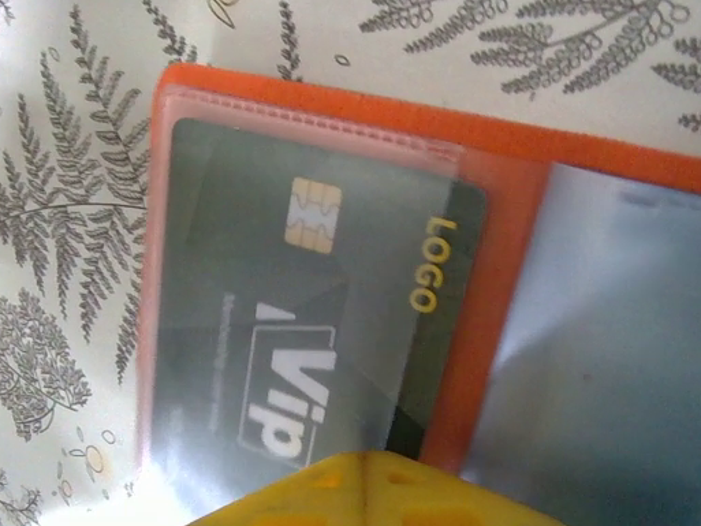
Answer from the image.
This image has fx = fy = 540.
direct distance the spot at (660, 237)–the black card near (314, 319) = 56 mm
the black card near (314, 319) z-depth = 95 mm
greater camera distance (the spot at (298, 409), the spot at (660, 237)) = the spot at (298, 409)
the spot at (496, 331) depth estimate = 80 mm
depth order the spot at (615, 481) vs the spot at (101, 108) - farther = the spot at (101, 108)
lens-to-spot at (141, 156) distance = 135 mm
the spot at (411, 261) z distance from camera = 86 mm
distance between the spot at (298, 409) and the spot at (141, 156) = 77 mm
